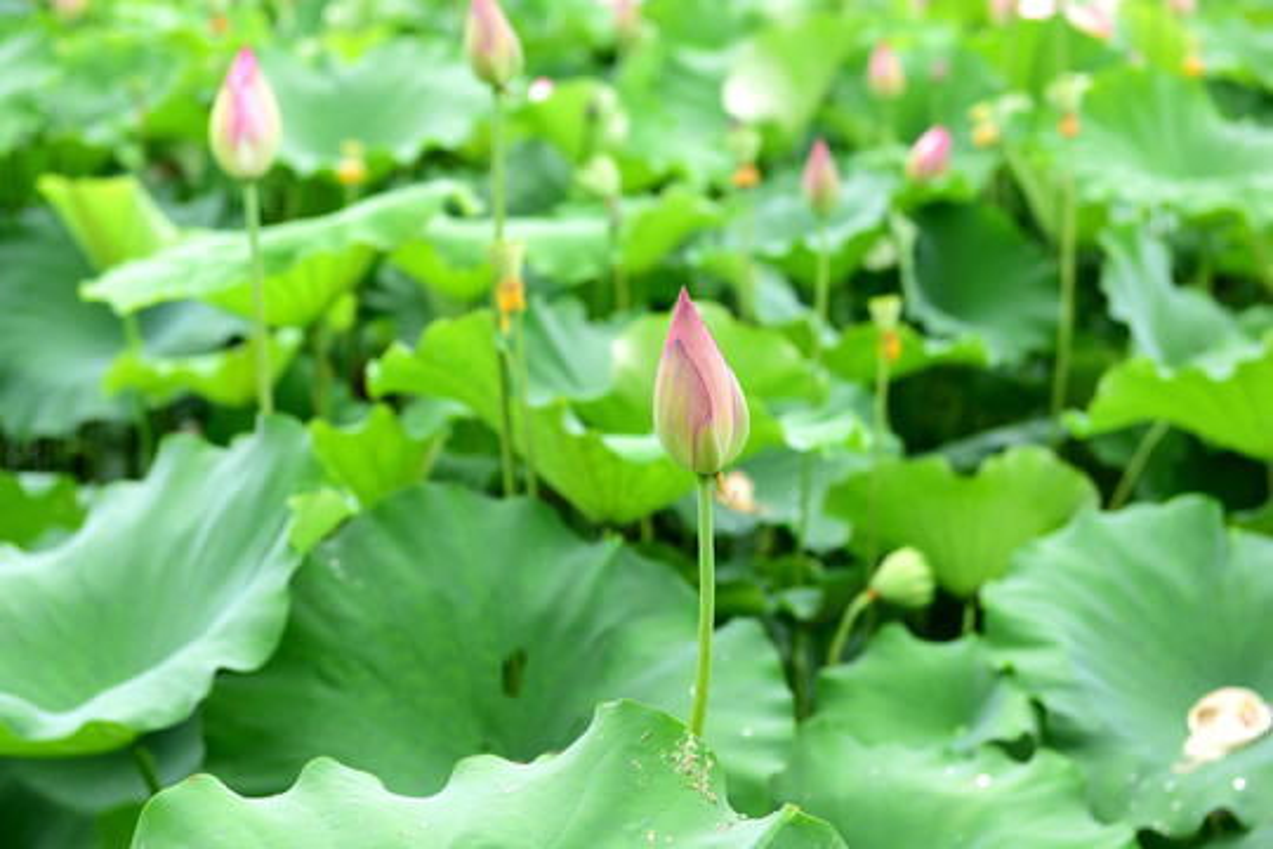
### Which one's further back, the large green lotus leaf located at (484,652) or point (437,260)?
point (437,260)

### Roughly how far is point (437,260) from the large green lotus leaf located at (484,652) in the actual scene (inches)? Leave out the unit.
20.9

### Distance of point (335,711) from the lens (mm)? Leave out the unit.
1494

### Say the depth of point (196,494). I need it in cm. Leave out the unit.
160.0

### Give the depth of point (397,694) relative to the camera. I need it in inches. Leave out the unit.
59.4

